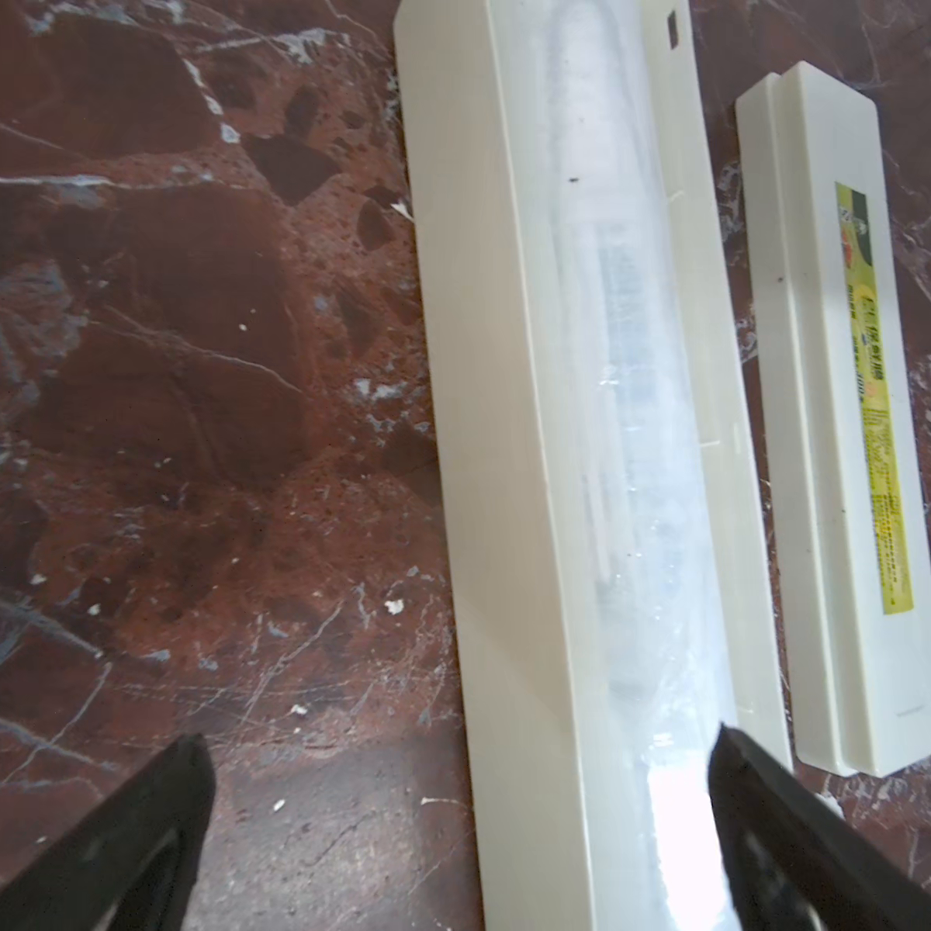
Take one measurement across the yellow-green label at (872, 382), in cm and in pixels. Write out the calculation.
Real size ~ 21.3 cm
Edges: (850, 189), (899, 612)
Apparent size = sqrt((899 - 850)**2 + (612 - 189)**2) = 426 px
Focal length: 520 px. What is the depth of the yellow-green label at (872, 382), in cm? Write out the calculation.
Depth = focal length * real size / apparent size = 520 * 21.3 / 426 = 26.0 cm
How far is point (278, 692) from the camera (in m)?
0.163
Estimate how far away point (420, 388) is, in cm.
19.5
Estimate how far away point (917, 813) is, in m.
0.299
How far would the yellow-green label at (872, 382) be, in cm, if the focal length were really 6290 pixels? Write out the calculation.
Depth = focal length * real size / apparent size = 6290 * 21.3 / 426 = 314.5 cm
